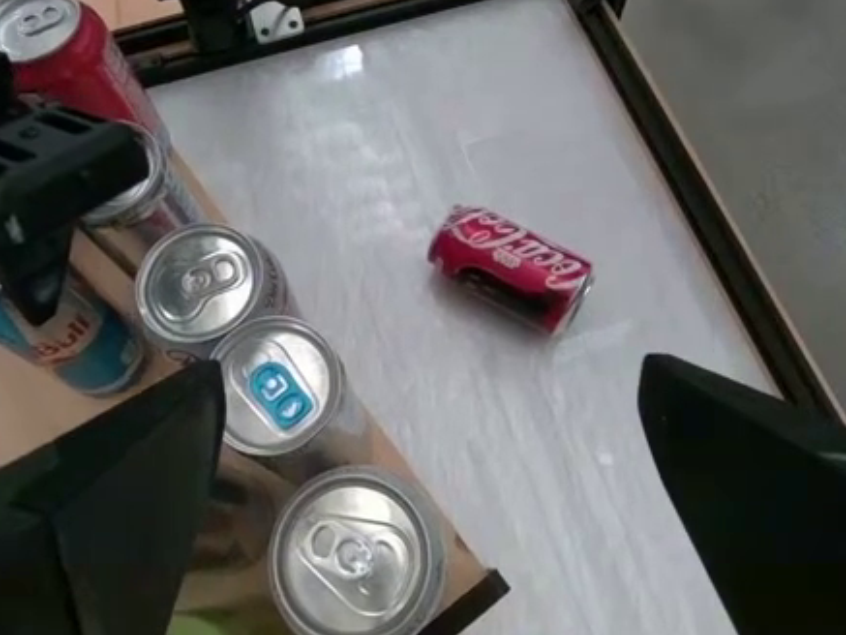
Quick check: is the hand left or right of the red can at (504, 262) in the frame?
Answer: Left.
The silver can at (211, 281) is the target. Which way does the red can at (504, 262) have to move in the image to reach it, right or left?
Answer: Left.
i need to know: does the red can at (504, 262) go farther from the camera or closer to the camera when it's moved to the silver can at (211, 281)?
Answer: Closer.
